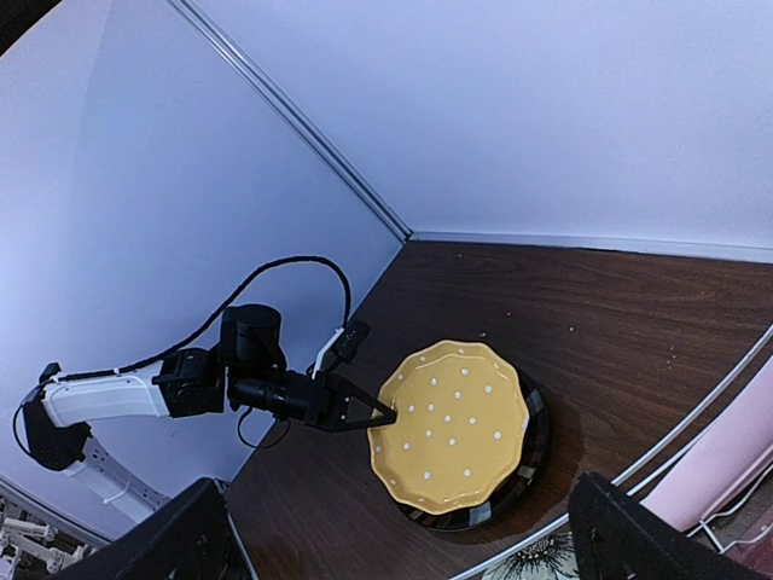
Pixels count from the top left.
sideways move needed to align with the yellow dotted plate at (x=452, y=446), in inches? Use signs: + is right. +2.5
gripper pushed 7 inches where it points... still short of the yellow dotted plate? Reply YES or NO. YES.
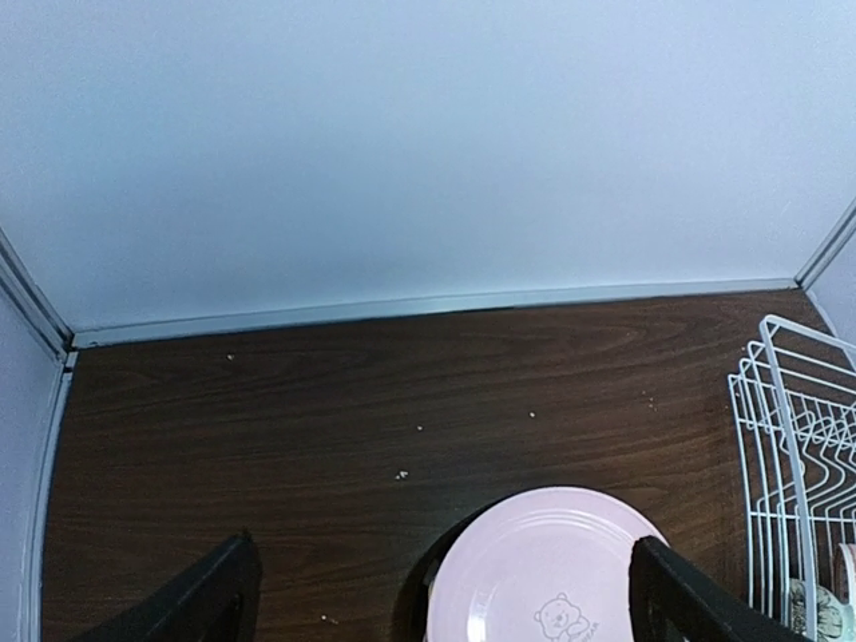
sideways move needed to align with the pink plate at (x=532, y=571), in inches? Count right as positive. +2.5
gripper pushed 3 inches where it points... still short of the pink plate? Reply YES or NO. YES.
